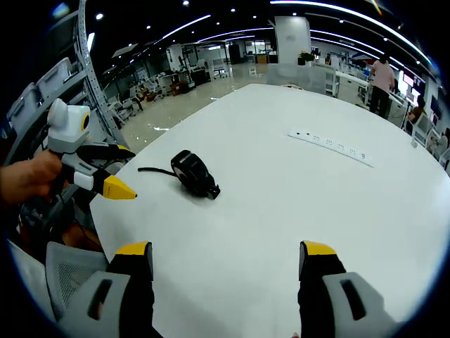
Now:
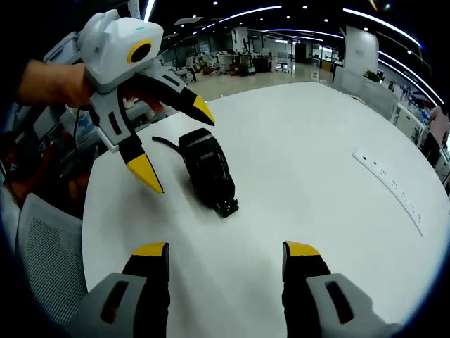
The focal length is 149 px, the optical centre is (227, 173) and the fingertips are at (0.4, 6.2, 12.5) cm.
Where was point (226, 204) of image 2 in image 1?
[212, 190]
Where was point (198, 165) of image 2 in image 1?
[191, 171]
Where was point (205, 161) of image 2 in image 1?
[194, 167]
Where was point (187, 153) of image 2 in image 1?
[181, 167]
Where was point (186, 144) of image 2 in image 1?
[178, 161]
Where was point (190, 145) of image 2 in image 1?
[181, 161]
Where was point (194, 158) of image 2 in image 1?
[187, 168]
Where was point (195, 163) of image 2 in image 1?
[189, 170]
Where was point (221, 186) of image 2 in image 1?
[205, 181]
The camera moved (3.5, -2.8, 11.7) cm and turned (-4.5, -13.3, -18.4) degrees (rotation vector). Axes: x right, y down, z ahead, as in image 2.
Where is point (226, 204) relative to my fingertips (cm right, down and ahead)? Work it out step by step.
In image 1: (212, 190)
Lens distortion: small
Without the rotation = (212, 190) rotated by (4.5, 13.3, 18.4) degrees = (243, 178)
Disparity in y = 178 - 204 = -26 px
Pixels from centre = 178 - 173 = 5 px
Depth = (focal length · move down - pixels from centre · move ahead) / disparity = (149 · (-2.8) - 5 · 11.7) / (-26) = (-417.2 - 58.5) / (-26) = -475.7 / (-26) = 18.3 cm
Right of the camera = (x - centre x) · depth / focal length = (226 - 227) · 18.3 / 149 = -0.1 cm
Down from the camera = (y - centre y) · depth / focal length = (204 - 173) · 18.3 / 149 = 3.8 cm
Offset = (right, down, depth) - fingertips = (-0.1, 3.8, 18.3) - (0.4, 6.2, 12.5) = (-0.5, -2.4, 5.8) cm
If I closed now, would that point be between the fingertips? no
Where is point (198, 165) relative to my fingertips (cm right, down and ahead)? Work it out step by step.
In image 1: (191, 171)
Lens distortion: small
Without the rotation = (191, 171) rotated by (4.5, 13.3, 18.4) degrees = (230, 154)
Disparity in x = 230 - 198 = 32 px
Pixels from centre = 230 - 227 = 3 px
Depth = (focal length · move right - pixels from centre · move ahead) / disparity = (149 · 3.5 - 3 · 11.7) / 32 = (521.5 - 35.1) / 32 = 486.4 / 32 = 15.2 cm
Right of the camera = (x - centre x) · depth / focal length = (198 - 227) · 15.2 / 149 = -3.0 cm
Down from the camera = (y - centre y) · depth / focal length = (165 - 173) · 15.2 / 149 = -0.8 cm
Offset = (right, down, depth) - fingertips = (-3.0, -0.8, 15.2) - (0.4, 6.2, 12.5) = (-3.4, -7.0, 2.7) cm
If I closed now, would that point be between the fingertips? no
